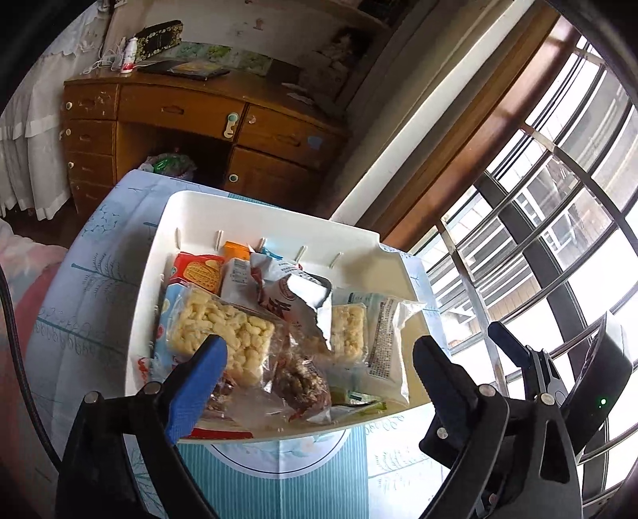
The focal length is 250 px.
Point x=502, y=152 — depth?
approx. 44.0 centimeters

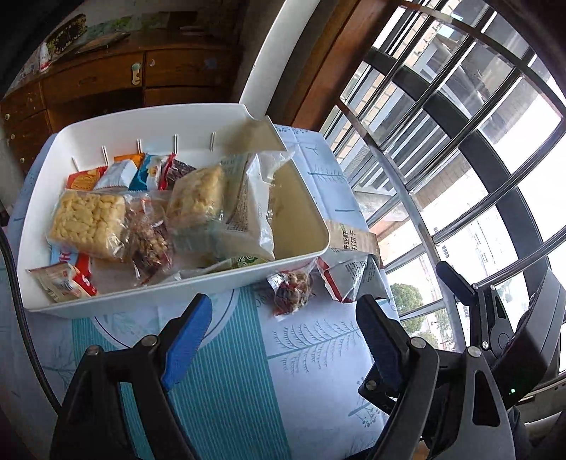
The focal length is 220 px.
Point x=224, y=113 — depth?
approx. 27.5 centimeters

